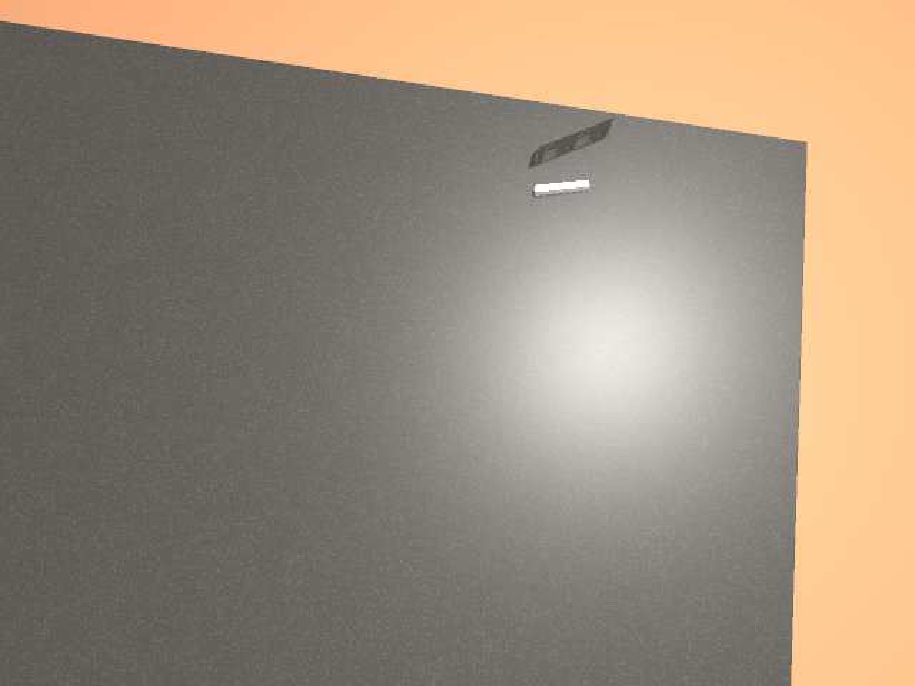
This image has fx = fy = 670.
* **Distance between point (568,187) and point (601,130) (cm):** 12 cm
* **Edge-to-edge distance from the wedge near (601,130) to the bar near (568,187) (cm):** 5 cm
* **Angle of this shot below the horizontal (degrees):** 72 degrees
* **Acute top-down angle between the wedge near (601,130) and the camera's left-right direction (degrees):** 24 degrees
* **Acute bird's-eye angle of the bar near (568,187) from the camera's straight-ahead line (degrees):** 85 degrees
